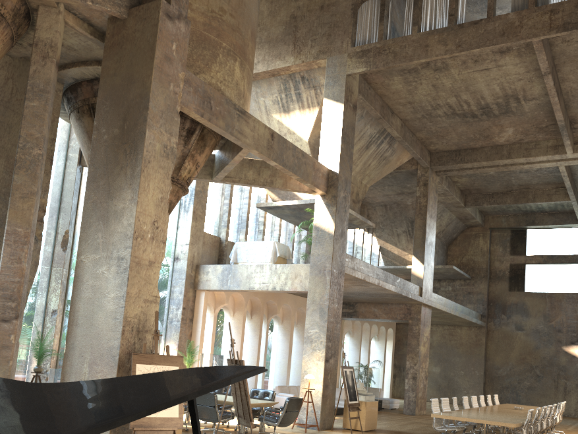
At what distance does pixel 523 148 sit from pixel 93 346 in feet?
53.6

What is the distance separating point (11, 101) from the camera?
10.4m

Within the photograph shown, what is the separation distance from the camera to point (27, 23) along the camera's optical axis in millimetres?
9164

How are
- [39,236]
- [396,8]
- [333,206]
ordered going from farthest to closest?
[396,8] → [333,206] → [39,236]

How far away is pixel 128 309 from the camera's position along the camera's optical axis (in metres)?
7.61

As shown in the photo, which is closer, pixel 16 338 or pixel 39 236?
pixel 16 338

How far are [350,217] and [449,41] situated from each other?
6414 millimetres

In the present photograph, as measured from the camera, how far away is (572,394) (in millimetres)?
24988

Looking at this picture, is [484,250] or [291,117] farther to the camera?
[484,250]

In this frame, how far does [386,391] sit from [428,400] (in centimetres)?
213

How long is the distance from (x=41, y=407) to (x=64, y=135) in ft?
139

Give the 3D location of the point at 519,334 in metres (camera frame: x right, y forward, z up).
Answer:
(10.93, 26.84, -5.53)

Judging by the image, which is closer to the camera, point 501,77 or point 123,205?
point 123,205

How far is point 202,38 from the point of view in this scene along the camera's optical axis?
11036mm

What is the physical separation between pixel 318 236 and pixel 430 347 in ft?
54.8

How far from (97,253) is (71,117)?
4.63 m

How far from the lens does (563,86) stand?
51.8 ft

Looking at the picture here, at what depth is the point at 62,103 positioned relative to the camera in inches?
480

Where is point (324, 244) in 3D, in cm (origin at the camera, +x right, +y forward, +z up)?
(87, 1417, -67)

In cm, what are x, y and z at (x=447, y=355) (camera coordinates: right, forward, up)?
(788, 2797, -682)

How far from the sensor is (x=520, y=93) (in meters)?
16.4

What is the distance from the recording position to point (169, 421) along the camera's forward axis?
7.16 metres

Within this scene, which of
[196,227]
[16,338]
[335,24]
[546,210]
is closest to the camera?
[16,338]
